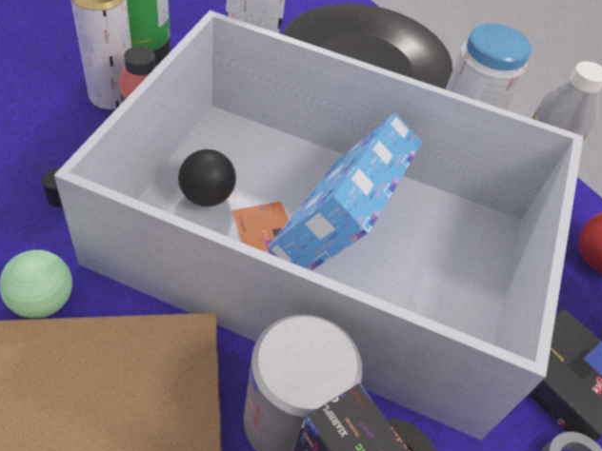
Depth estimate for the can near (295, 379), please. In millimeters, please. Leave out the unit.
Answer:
397
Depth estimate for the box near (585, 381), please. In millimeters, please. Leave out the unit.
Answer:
515
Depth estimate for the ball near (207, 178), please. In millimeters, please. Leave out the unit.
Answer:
573
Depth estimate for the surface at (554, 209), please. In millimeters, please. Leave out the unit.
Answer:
532
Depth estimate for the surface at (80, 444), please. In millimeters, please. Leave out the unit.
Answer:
438
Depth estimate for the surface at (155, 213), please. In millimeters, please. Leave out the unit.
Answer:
454
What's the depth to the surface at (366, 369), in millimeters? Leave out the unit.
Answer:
494
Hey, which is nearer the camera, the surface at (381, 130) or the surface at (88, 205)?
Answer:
surface at (88, 205)
